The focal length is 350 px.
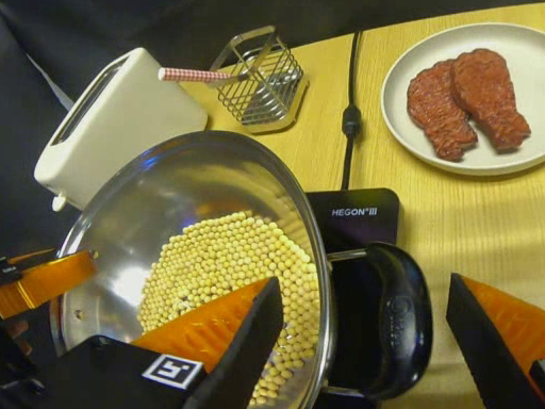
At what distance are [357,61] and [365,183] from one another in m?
0.209

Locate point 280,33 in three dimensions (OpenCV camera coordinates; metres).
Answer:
(0.000, -0.302, 0.480)

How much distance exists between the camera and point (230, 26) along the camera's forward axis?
19.16 inches

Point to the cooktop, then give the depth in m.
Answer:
(356, 214), 0.234 m

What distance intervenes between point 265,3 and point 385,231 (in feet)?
1.408

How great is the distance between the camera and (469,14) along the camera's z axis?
33.3 centimetres

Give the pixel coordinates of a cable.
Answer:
(351, 112)

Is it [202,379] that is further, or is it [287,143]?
[287,143]

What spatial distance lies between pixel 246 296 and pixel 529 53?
362 mm

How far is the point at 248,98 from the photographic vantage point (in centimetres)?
37.0

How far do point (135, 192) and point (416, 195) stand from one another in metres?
0.242

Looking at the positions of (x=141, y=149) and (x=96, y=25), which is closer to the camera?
(x=141, y=149)

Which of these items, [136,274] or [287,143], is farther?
[287,143]

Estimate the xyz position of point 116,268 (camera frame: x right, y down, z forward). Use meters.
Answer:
(-0.147, 0.072, 0.292)

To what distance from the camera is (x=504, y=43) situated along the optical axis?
26.6 centimetres

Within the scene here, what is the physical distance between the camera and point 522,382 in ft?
0.209

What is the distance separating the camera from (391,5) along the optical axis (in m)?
0.376

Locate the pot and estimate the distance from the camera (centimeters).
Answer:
(181,221), 29.3 centimeters

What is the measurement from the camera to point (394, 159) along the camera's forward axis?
0.978ft

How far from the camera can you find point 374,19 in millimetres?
407
